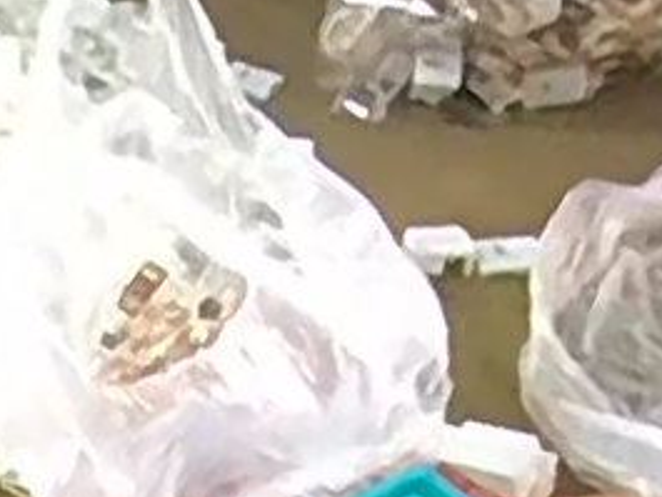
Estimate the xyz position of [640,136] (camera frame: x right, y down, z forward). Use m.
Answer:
(0.137, -0.050, 0.758)

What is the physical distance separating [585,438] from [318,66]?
10.48 inches

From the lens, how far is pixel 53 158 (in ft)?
1.790

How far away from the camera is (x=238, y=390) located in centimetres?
41.9

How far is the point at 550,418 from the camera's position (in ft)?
1.796

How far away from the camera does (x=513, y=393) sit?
0.583 meters

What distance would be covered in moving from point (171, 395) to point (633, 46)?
38.4cm

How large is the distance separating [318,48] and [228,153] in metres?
0.220

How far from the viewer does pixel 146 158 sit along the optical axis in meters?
0.546

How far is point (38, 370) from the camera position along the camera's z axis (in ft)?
1.361

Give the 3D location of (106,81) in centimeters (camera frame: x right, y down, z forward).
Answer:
(-9.8, -7.3, 72.3)

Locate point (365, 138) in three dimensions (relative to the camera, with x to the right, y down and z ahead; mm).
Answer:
(15, -49, 744)

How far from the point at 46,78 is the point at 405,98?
0.233m

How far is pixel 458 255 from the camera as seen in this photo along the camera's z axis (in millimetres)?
639

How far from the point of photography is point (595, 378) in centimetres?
58.2

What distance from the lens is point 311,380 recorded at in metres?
0.431
